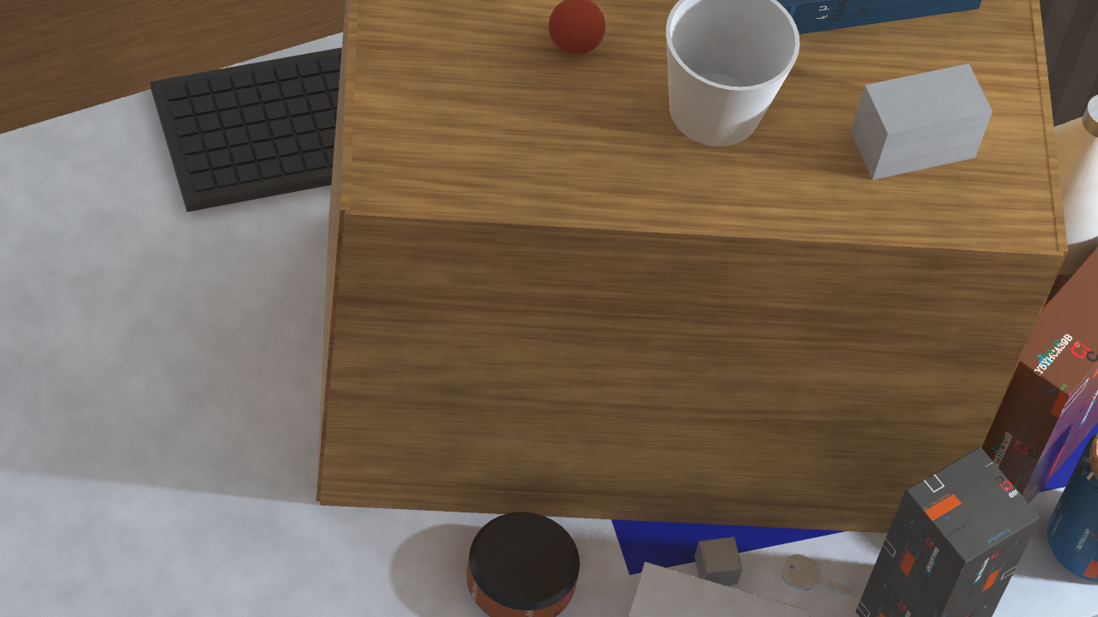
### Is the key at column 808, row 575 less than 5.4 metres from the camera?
yes

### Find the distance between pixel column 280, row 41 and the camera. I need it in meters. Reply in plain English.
Looks like 3.47 metres.

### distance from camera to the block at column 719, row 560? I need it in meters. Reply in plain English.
The camera is 2.36 metres from the block at column 719, row 560.

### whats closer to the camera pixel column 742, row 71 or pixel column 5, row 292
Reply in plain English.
It looks like pixel column 742, row 71 is nearer.

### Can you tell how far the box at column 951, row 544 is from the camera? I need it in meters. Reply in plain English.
2.19 metres or so.

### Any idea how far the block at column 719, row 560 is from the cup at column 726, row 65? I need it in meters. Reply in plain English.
The distance is about 0.43 metres.

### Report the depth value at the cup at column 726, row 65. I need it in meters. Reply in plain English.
About 2.13 metres from the camera.

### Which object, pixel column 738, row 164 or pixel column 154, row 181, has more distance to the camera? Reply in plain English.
That would be pixel column 154, row 181.

